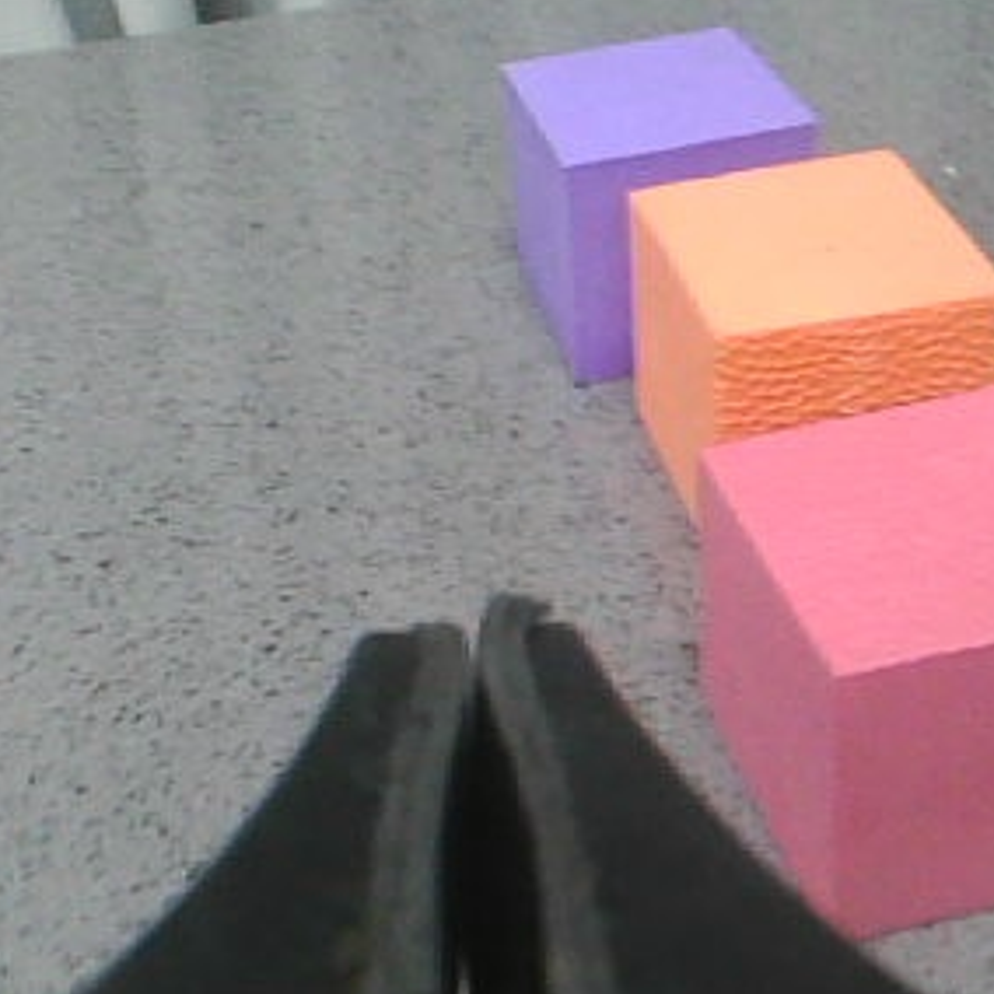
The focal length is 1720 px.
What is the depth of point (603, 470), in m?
0.39
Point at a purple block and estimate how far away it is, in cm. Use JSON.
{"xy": [621, 120], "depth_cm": 40.2}
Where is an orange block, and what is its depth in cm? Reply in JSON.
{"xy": [817, 288], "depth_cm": 33.2}
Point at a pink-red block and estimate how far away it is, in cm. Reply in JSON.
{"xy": [957, 638], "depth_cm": 25.1}
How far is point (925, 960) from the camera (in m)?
0.27
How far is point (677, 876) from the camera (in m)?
0.08
